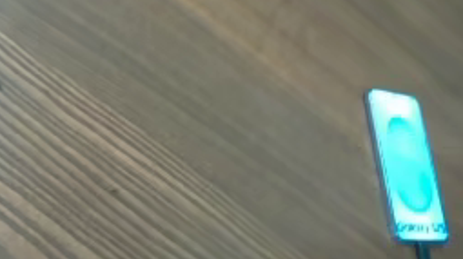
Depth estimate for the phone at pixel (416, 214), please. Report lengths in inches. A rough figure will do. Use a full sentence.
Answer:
Looking through the camera, the phone at pixel (416, 214) is about 21 in away.
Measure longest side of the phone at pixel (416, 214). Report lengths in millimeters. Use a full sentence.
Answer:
In the real world, the longest dimension of the phone at pixel (416, 214) is about 142 mm.
